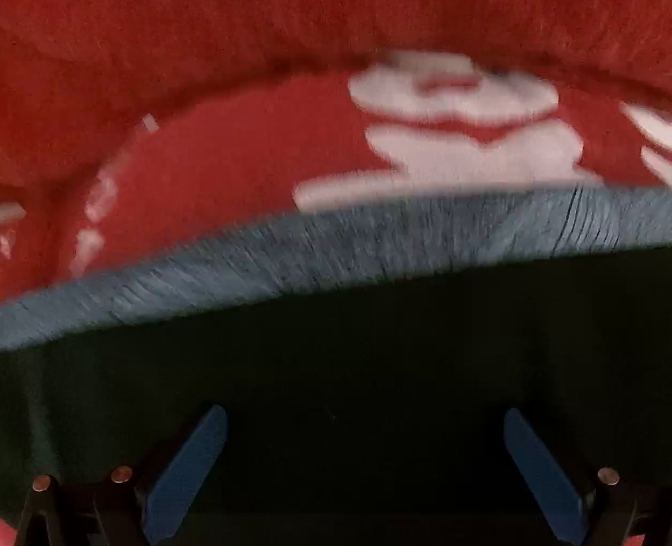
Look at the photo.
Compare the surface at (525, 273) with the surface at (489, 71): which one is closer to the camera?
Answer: the surface at (525, 273)
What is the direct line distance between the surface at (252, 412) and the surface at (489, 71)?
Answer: 252 millimeters
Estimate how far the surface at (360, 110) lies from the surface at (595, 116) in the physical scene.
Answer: 168 millimeters
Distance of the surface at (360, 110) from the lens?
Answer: 195 millimeters
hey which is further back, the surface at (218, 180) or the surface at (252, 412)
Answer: the surface at (218, 180)
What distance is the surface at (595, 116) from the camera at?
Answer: 164 millimeters
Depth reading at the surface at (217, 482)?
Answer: 112 millimeters
